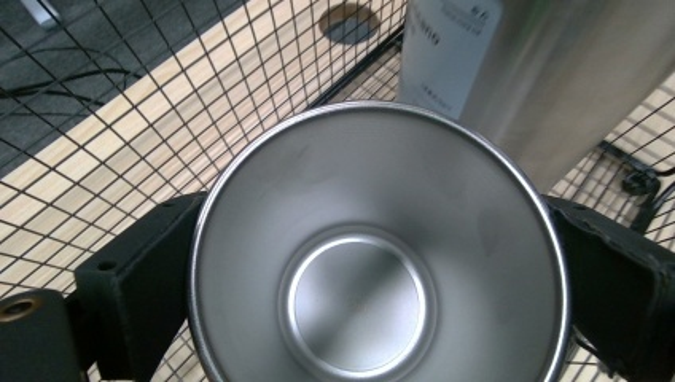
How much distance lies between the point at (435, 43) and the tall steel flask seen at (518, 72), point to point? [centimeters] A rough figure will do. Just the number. 3
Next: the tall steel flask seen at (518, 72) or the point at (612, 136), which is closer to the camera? tall steel flask seen at (518, 72)
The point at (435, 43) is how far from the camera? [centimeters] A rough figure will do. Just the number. 11
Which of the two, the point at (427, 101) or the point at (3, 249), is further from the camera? point at (3, 249)
